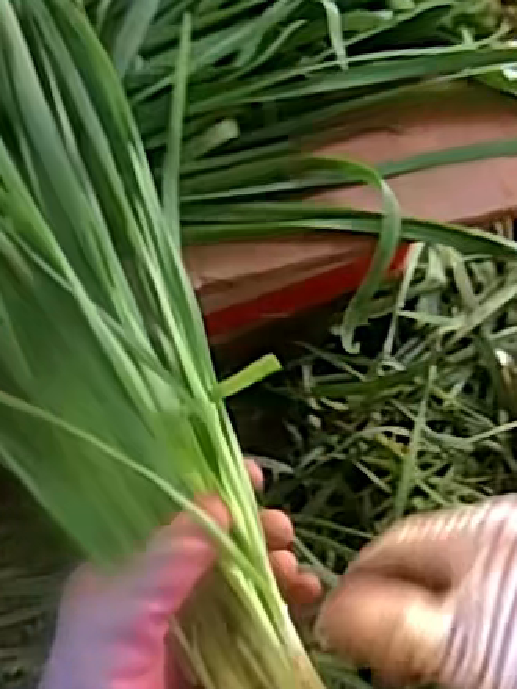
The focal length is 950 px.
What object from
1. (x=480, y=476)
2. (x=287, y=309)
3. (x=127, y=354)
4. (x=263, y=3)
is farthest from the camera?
(x=287, y=309)

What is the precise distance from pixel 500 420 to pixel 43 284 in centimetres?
37.3

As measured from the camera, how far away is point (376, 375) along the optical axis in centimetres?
66.7

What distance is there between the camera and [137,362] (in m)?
0.379

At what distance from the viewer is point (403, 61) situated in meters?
0.464

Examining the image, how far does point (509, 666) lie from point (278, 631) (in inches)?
3.47

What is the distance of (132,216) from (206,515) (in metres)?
0.131

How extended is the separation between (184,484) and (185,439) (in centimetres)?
1.8

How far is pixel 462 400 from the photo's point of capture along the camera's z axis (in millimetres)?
653

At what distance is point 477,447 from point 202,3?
329 millimetres

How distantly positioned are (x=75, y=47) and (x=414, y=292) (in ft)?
1.232

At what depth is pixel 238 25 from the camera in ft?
1.485

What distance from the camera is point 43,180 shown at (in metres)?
0.400

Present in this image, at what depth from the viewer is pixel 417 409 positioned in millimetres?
639

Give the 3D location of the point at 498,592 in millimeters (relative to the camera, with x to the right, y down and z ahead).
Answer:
(86, 88, 331)

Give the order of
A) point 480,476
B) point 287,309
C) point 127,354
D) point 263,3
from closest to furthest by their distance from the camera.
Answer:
point 127,354
point 263,3
point 480,476
point 287,309

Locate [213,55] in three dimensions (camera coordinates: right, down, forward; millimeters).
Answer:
(-20, -133, 453)

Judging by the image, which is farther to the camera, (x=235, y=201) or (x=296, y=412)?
(x=296, y=412)

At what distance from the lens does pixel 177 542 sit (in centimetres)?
35.2

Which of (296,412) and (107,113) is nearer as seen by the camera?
(107,113)

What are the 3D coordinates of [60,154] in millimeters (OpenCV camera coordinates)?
(-81, -78, 403)

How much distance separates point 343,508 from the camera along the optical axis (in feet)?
2.043

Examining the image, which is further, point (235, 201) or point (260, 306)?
point (260, 306)
